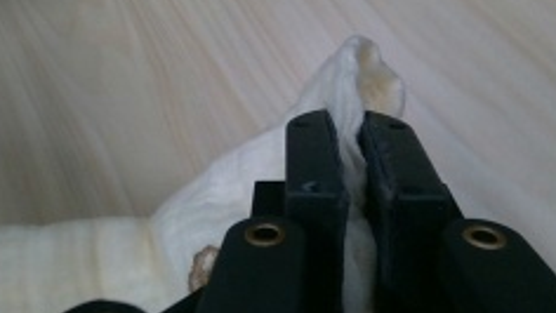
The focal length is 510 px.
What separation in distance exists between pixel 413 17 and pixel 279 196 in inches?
6.87

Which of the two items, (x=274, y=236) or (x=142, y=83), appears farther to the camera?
(x=142, y=83)

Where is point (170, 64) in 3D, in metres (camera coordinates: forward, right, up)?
(0.241, -0.050, 0.044)

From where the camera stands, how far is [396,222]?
0.07 meters

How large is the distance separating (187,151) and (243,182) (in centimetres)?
12.3

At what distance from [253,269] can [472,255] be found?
2.8 cm

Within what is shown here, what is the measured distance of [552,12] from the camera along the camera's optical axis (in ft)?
0.73

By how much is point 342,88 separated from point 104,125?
15.0 centimetres

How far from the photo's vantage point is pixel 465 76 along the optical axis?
0.21 metres

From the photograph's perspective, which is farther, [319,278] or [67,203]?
[67,203]

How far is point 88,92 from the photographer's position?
9.48 inches

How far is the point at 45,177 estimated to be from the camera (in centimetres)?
22.4

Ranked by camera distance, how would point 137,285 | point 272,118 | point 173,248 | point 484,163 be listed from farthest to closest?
point 272,118 > point 484,163 > point 137,285 > point 173,248

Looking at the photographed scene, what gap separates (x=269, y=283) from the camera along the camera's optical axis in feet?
0.20

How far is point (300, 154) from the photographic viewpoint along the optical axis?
85mm

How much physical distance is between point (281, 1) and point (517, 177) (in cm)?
13.5

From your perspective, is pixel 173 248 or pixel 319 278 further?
pixel 173 248

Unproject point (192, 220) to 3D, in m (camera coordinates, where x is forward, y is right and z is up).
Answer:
(0.100, -0.016, -0.012)

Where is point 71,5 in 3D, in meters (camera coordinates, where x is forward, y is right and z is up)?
(0.268, -0.109, 0.080)

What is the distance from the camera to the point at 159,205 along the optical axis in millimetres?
210

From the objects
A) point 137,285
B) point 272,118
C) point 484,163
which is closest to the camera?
point 137,285

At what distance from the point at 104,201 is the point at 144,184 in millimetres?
18

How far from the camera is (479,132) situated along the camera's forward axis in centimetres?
20.4
